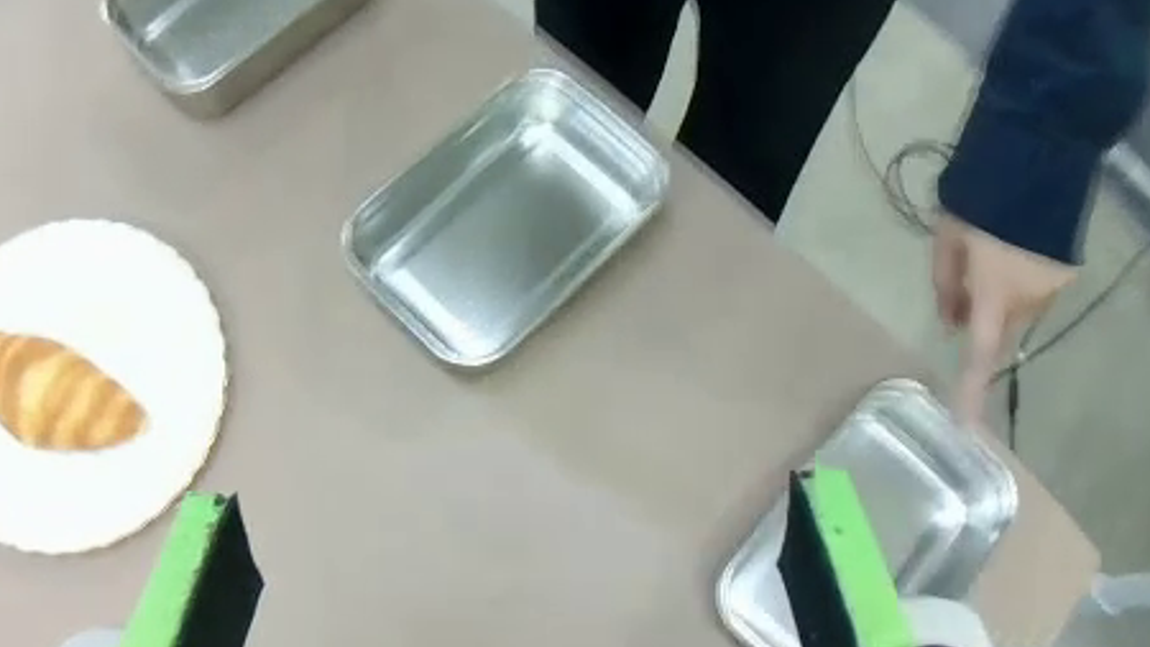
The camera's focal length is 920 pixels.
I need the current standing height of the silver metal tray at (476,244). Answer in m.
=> 0.048 meters
